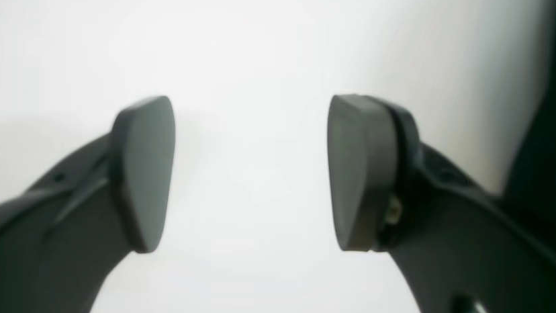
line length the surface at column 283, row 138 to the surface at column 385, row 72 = 6.1 cm
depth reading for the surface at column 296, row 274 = 20.9 cm
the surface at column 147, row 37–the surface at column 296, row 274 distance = 15.5 cm
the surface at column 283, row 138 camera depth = 19.4 cm
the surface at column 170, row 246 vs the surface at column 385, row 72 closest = the surface at column 385, row 72
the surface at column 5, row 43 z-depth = 20.5 cm
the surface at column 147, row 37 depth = 19.3 cm
